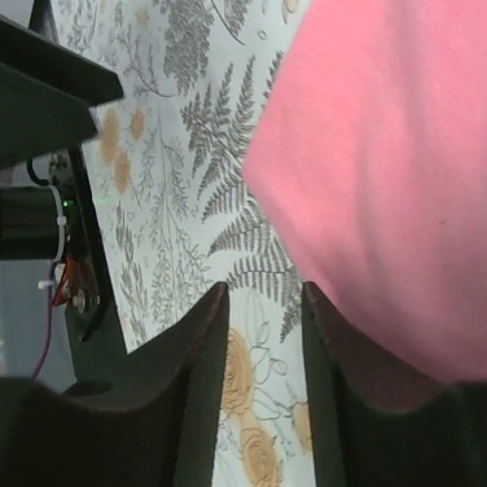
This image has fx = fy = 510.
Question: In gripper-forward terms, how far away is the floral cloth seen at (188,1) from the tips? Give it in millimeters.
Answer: The floral cloth seen at (188,1) is 183 millimeters ahead.

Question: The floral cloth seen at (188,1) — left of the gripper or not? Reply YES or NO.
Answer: YES

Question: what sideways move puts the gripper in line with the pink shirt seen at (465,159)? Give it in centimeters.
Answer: Just about 4.8 centimeters to the right.

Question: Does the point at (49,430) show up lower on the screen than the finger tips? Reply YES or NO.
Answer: YES.

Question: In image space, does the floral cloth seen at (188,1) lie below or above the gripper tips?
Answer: The floral cloth seen at (188,1) appears above the gripper tips in the image.

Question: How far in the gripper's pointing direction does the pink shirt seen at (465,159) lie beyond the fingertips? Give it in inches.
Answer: Estimated 0.3 inches.

